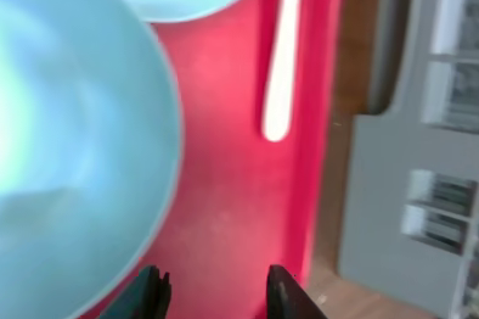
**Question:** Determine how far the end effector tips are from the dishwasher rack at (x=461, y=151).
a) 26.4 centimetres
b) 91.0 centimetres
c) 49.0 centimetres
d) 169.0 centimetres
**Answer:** a

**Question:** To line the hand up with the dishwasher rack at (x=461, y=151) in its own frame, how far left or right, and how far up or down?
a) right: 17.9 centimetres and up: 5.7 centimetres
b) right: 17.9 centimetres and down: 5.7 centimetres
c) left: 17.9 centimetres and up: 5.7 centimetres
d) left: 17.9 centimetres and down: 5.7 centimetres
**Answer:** b

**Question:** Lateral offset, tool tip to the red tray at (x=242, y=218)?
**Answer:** right: 1.7 centimetres

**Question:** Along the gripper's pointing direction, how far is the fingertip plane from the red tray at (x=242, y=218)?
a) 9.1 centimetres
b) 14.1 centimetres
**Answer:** b

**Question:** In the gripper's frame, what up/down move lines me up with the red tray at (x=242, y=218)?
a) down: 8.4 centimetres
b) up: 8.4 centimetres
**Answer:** a

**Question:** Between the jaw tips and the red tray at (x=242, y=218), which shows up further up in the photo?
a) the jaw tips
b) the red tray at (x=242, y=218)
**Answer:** b

